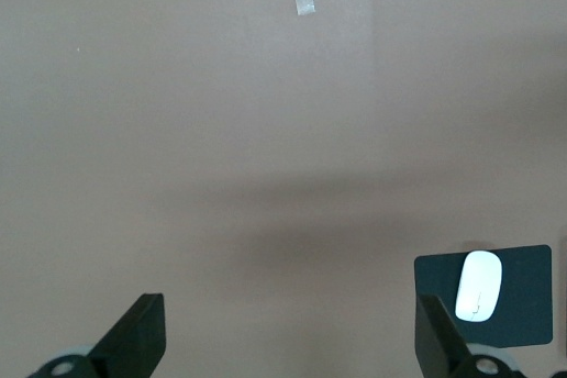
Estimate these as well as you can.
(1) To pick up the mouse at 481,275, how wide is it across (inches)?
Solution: 2.4 inches
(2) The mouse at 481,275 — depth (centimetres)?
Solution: 62.6 centimetres
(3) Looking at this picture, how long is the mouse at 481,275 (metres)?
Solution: 0.109 metres
